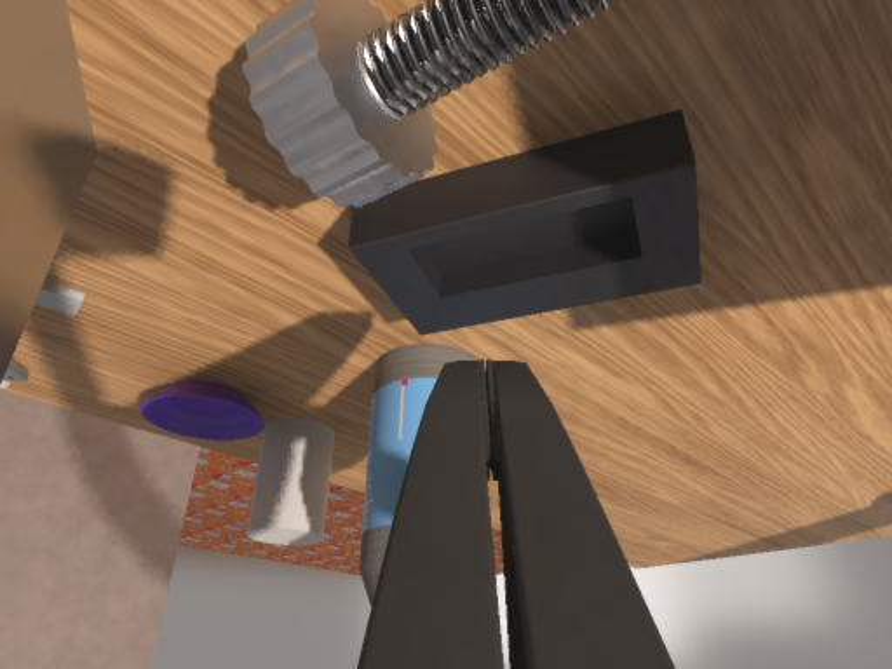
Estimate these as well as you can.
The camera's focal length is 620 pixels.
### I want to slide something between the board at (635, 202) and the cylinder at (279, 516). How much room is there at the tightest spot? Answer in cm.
12.8 centimeters

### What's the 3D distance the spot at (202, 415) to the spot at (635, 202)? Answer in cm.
23.2 centimeters

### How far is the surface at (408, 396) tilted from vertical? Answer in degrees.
0 degrees

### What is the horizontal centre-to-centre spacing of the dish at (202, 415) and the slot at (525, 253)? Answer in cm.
18.5 centimeters

